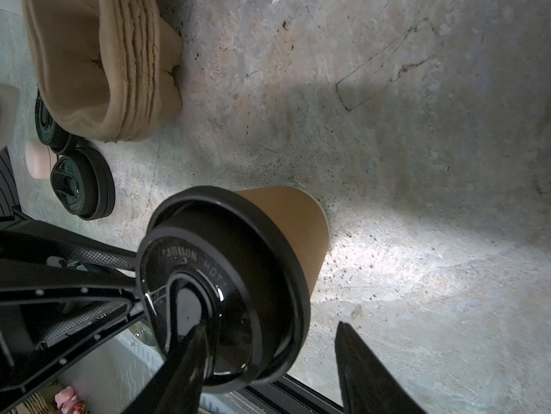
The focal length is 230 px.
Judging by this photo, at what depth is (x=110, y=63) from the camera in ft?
0.447

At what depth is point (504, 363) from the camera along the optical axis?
141 millimetres

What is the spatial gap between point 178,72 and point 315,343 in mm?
252

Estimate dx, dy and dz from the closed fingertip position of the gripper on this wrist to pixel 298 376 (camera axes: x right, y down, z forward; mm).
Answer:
(24, 97, 123)

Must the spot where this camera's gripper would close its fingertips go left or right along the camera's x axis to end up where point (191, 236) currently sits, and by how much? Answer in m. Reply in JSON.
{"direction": "left", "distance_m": 0.028}

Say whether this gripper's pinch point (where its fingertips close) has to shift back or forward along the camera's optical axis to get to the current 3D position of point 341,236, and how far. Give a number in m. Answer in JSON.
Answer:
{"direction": "forward", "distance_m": 0.075}

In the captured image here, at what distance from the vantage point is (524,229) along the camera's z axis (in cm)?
12.3

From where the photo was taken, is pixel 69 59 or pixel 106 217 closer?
pixel 69 59

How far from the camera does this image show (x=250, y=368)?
86 millimetres

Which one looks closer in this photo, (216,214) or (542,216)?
(216,214)

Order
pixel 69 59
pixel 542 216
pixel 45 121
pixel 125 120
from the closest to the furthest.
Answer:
pixel 542 216 → pixel 125 120 → pixel 69 59 → pixel 45 121

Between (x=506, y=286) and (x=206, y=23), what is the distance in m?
0.259

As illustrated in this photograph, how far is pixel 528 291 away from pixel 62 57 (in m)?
0.342

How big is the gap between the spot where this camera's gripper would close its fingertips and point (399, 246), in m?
0.105

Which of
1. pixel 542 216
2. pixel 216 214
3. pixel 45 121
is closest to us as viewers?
pixel 216 214

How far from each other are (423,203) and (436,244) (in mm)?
25

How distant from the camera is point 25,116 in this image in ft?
1.227

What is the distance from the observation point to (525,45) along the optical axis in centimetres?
10.9

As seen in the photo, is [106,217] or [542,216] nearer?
[542,216]

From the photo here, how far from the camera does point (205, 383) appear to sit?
0.318ft

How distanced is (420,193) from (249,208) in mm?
109

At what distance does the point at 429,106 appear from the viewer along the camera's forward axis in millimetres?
130

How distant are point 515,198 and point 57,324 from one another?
25.8cm

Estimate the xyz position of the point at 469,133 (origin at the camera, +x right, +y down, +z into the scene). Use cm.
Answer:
(10.2, -3.6, 12.5)

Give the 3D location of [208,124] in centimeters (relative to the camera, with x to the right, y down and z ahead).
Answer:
(-5.9, -6.8, 20.2)

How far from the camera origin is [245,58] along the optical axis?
17.3 cm

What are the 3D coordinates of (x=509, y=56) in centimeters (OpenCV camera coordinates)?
(11.1, -6.7, 11.2)
